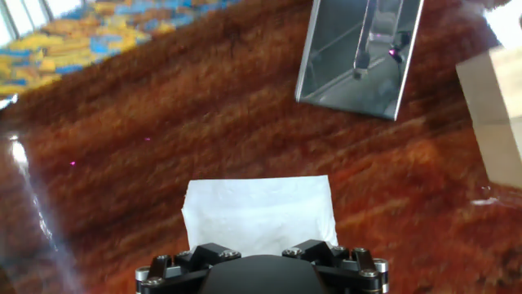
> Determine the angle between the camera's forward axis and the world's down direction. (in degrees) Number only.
3
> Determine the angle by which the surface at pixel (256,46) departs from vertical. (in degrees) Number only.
90
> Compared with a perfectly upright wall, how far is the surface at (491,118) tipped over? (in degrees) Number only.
1
